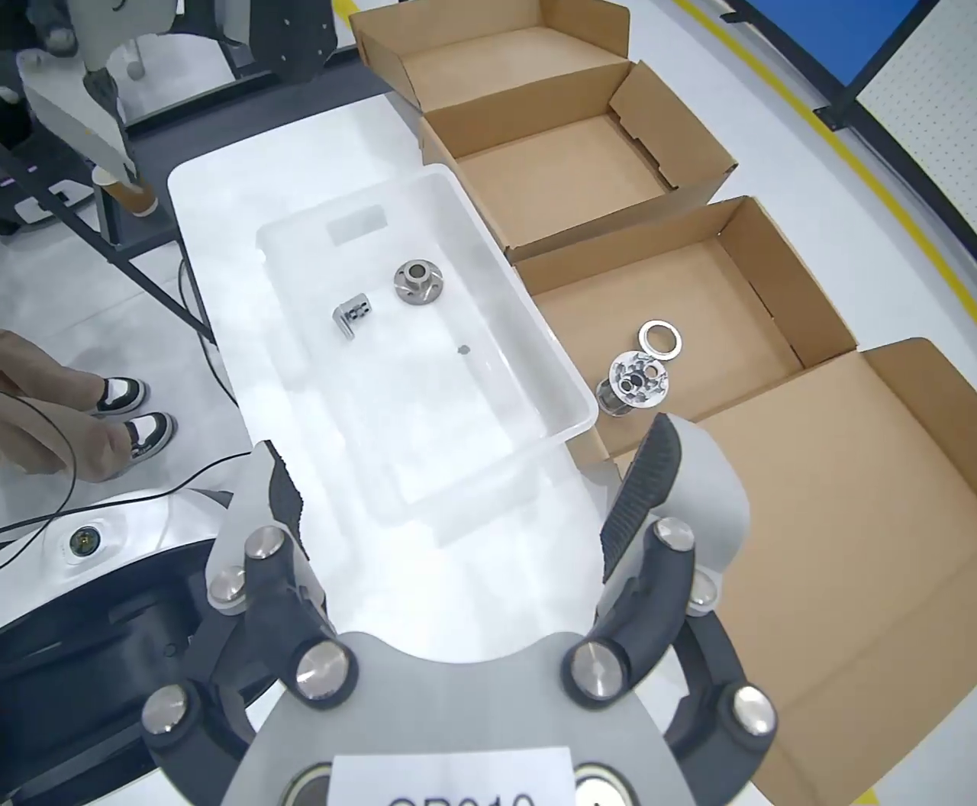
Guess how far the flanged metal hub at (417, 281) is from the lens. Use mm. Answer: 402
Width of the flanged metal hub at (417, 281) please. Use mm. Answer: 55
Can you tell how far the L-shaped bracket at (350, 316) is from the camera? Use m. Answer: 0.399
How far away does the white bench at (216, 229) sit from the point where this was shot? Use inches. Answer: 17.5
